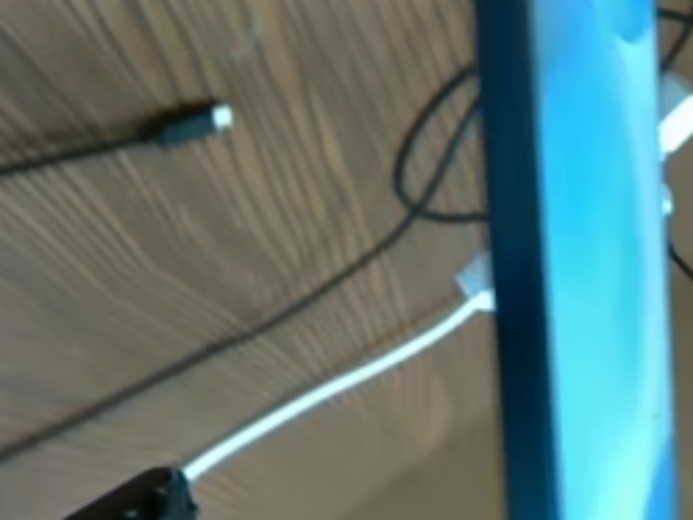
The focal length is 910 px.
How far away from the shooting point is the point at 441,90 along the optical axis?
41.9 cm

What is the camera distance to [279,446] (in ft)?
2.283

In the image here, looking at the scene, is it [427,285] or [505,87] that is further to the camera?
[427,285]

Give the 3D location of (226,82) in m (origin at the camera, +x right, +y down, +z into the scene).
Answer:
(-0.041, -0.064, 0.340)

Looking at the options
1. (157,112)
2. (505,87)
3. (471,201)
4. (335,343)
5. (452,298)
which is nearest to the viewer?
(505,87)

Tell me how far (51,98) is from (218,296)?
0.177 meters

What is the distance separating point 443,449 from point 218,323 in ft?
1.881

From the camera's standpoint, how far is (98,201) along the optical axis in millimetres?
360

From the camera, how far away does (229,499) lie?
2.392ft

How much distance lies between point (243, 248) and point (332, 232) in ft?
0.174

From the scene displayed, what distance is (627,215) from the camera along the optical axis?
0.474 feet

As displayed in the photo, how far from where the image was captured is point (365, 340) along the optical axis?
622 mm

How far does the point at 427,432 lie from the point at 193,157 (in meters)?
0.614

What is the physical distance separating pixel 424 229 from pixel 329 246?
0.233ft

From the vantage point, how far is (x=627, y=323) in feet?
0.475

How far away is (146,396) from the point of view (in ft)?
1.679

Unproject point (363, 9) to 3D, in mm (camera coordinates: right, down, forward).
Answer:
(7, -95, 345)

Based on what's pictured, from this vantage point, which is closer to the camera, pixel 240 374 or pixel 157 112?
pixel 157 112

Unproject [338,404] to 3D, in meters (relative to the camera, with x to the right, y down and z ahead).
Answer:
(-0.003, 0.106, 0.694)

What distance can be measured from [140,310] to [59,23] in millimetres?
180

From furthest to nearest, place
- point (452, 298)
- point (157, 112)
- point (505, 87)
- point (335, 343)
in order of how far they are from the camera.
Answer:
point (452, 298) > point (335, 343) > point (157, 112) > point (505, 87)

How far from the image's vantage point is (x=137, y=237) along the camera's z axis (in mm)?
391

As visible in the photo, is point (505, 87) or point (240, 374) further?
point (240, 374)
